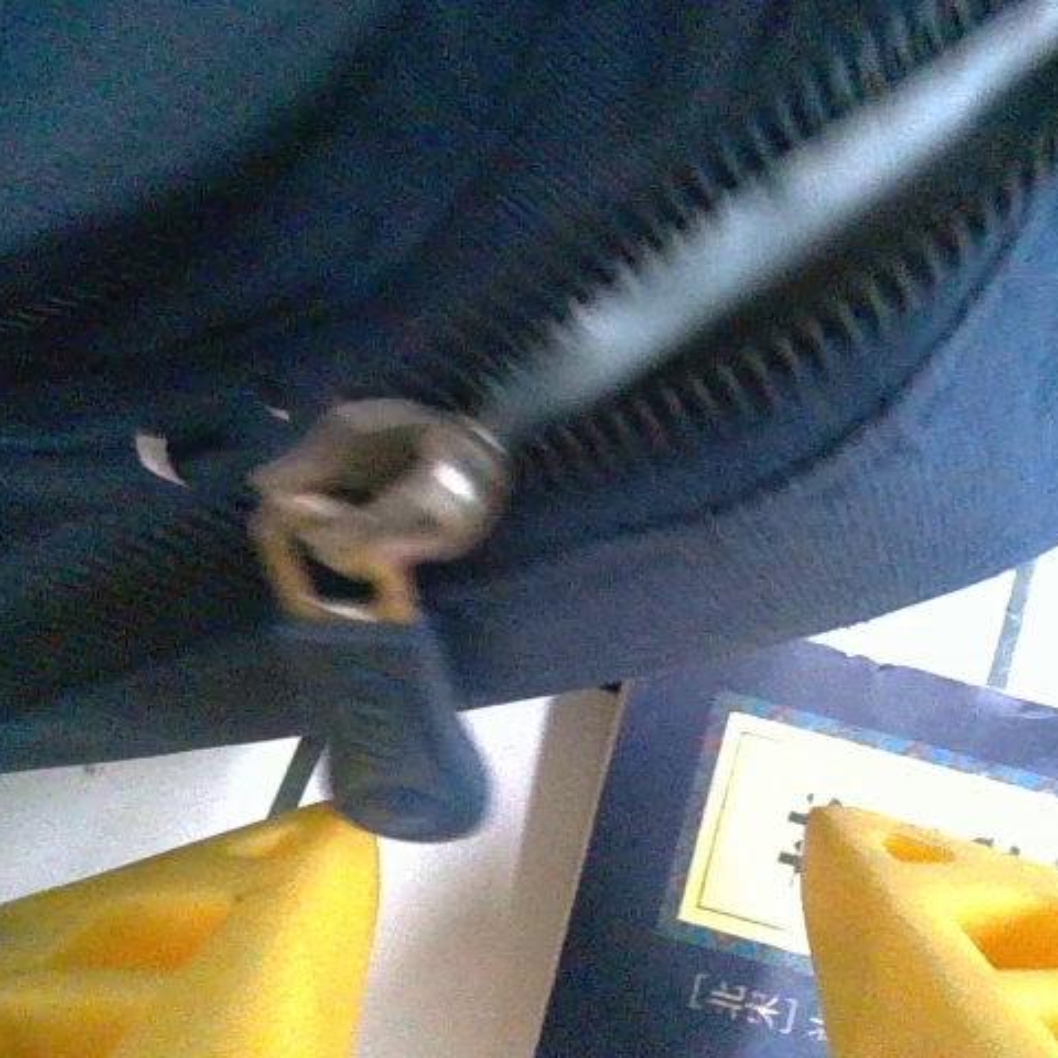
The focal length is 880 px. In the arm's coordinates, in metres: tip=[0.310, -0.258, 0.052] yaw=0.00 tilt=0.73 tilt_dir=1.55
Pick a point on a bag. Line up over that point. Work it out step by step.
Bag: pixel (948, 375)
Where the gripper would land: (583, 832)
Error right in the image ≈ 0.025 m
Error up in the image ≈ 0.036 m
Image right, in the arm's axes = (cos(yaw), sin(yaw)) = (cos(0.00), sin(0.00)) = (1.000, 0.000)
Image up, in the arm's axes = (-sin(yaw), cos(yaw)) = (0.000, 1.000)
Move = error right × image right + error up × image up = 0.025 × (1.000, 0.000) + 0.036 × (0.000, 1.000) = (0.025, 0.036) m
Goal = tip + move = (0.310, -0.258) + (0.025, 0.036) = (0.335, -0.222) m
Length of the move = √(0.025² + 0.036²) = 0.044 m
Lined up already (within 0.02 m)? 0.044 ≥ 0.02, so no
